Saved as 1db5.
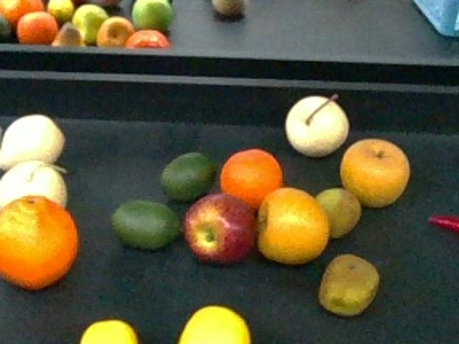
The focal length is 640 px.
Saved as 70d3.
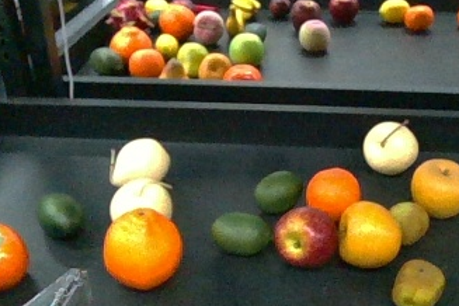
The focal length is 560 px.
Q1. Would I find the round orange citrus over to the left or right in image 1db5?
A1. left

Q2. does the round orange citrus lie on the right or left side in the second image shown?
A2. left

